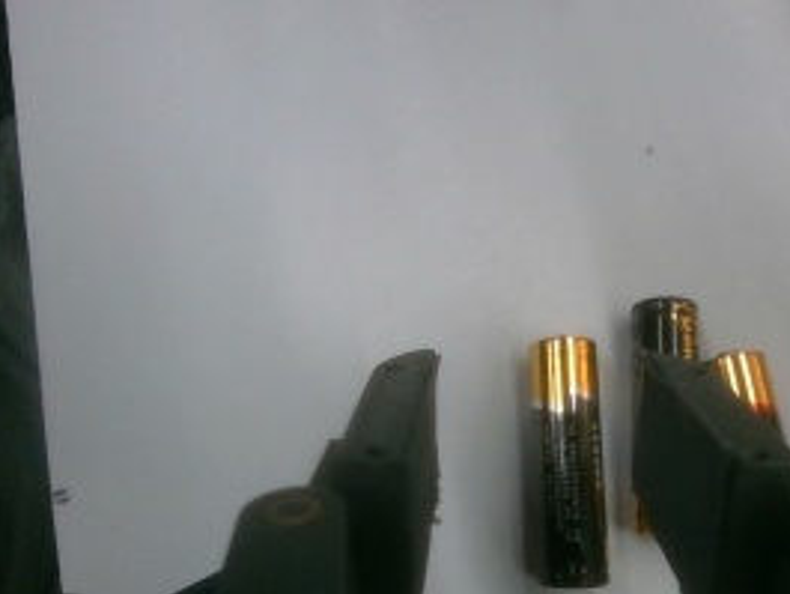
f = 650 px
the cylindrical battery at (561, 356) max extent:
2 inches
